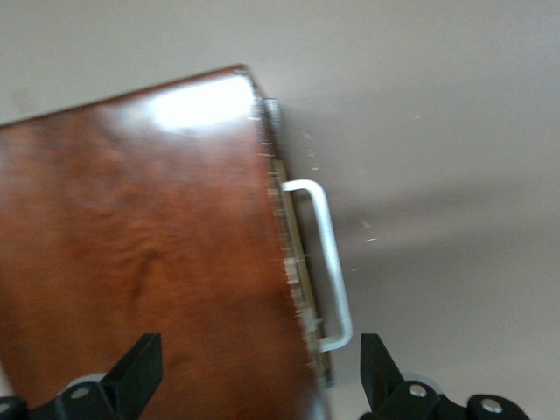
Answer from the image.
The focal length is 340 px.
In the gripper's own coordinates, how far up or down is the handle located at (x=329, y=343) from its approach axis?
down 7.9 centimetres
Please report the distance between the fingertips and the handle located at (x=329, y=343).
around 18.8 centimetres
